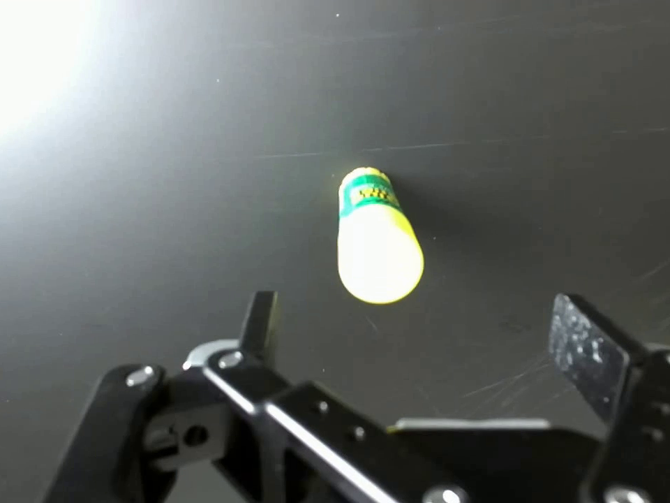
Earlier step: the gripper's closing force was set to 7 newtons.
Question: Between the glue at <376, 245> and the spot at <47, 89>, what's the distance? No need to be exact. Reply in plain English.
Answer: The actual distance between the glue at <376, 245> and the spot at <47, 89> is close to 0.21 m.

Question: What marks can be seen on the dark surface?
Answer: The dark surface has thin, pale scratches and a few tiny specks.

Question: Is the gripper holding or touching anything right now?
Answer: No, it's holding nothing.

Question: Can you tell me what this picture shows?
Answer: An open black gripper is near a small yellow and green cylindrical object that looks like a glue stick, lying on a dark, scratched surface with a bright glare in one corner.

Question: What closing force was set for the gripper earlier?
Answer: 7 newtons

